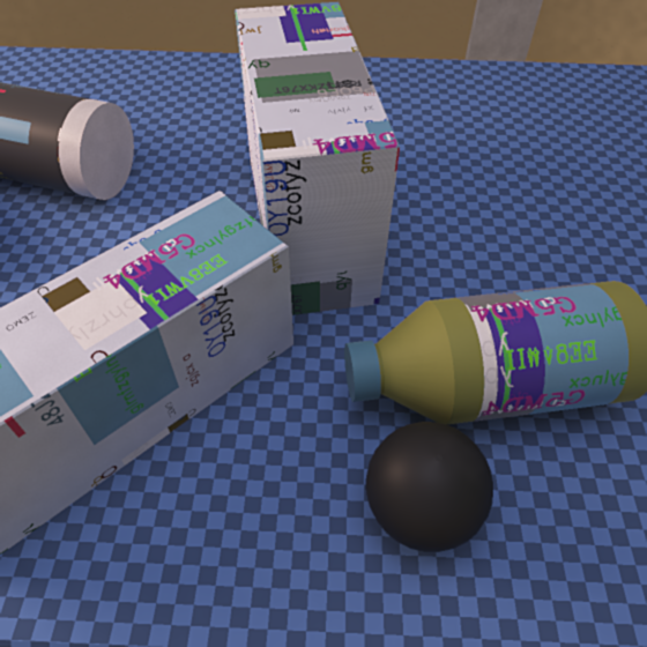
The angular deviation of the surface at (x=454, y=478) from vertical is 68 deg.
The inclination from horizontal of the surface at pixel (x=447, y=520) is 51 deg.
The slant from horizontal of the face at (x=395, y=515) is 65 deg.
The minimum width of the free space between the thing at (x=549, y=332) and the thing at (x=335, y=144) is 0.04 m.
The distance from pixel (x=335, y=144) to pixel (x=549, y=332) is 0.13 m.
